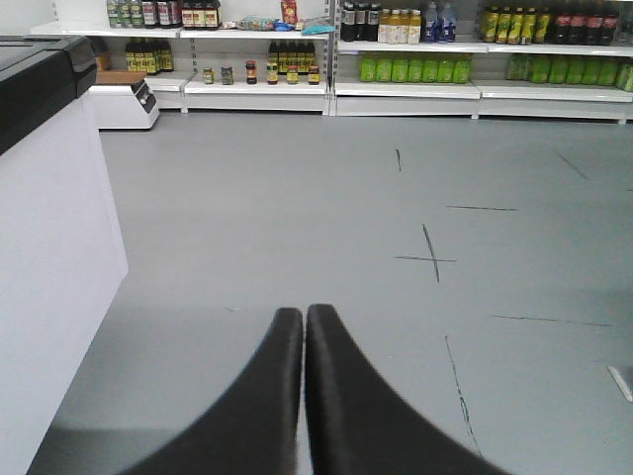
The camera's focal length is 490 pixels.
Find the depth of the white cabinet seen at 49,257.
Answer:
0.79 m
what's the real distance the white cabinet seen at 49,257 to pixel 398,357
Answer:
0.99 m
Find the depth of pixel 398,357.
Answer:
1.43 m
